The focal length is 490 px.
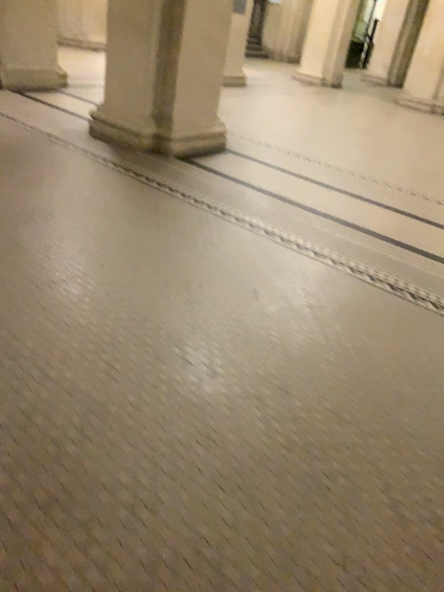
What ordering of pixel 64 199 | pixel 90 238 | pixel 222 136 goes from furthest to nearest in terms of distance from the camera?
1. pixel 222 136
2. pixel 64 199
3. pixel 90 238

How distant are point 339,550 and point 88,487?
70 centimetres

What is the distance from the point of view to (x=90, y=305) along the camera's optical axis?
214cm

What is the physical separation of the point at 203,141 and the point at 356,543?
13.2ft

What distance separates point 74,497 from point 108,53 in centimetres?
394

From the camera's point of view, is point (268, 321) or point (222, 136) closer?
point (268, 321)

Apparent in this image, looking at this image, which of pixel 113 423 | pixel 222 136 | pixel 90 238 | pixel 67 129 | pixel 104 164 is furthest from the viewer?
pixel 222 136

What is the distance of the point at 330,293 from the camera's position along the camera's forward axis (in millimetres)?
2605

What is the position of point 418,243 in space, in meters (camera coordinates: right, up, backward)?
(1.37, 0.33, -3.42)

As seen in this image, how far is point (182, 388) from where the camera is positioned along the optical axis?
177cm

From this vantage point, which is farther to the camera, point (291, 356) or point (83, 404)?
point (291, 356)

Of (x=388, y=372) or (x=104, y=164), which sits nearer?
(x=388, y=372)

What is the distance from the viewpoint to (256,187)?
4.07m

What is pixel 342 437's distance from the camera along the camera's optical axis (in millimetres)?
1696

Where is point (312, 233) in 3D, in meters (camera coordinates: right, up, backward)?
(0.62, 0.38, -3.34)

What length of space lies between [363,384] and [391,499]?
55 cm

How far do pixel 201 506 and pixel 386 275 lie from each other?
1.99 m

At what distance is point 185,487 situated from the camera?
141 cm

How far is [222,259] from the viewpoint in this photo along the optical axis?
2.73m

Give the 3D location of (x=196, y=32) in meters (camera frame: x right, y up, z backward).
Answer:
(-0.21, 2.23, -4.27)

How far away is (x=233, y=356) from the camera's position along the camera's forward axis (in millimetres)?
1980

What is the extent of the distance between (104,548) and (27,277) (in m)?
1.37

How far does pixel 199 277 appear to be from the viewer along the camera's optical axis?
2.50m
